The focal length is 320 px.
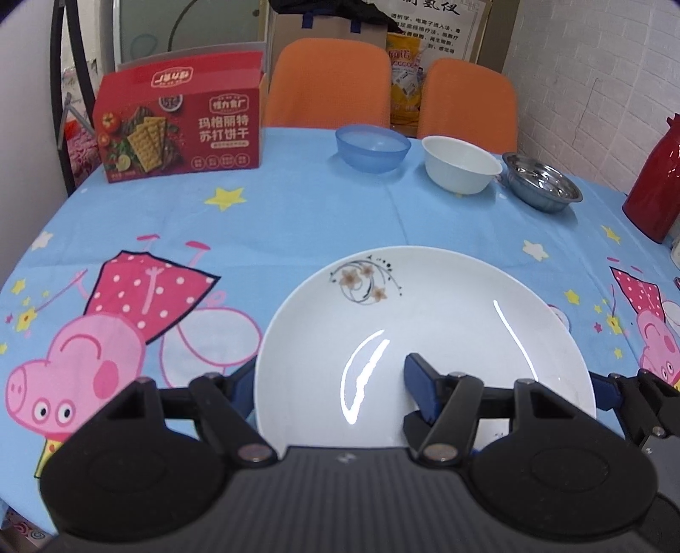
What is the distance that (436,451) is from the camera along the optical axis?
6.2 cm

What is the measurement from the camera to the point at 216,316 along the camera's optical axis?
0.711 ft

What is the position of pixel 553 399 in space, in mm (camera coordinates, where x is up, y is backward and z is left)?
(-35, -77, -62)

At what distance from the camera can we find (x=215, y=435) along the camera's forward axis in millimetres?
65

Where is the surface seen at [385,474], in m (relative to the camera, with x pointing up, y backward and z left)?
(-0.038, -0.055, -0.007)

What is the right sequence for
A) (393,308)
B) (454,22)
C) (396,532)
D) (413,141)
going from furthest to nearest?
(454,22) > (413,141) > (393,308) > (396,532)

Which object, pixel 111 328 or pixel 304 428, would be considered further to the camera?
pixel 111 328

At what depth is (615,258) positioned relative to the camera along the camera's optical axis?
1.167ft

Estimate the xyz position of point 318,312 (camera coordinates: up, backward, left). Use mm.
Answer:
(-15, -163, 16)

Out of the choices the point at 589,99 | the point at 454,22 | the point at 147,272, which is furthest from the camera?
the point at 454,22

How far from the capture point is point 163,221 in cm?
28.6

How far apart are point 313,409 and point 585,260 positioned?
1.285 ft

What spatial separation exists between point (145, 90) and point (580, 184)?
0.799 m

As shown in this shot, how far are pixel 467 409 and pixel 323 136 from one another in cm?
48.2

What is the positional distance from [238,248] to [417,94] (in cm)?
120.7

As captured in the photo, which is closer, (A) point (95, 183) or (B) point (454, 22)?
(A) point (95, 183)

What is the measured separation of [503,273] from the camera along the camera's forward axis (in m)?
0.180

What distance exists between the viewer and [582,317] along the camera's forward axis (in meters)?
0.263

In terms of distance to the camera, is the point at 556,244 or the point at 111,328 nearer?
the point at 111,328

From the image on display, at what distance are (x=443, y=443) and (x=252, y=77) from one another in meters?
0.384

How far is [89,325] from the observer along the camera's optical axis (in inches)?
7.42

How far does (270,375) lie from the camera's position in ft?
0.423

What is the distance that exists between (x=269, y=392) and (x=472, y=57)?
155.8 cm
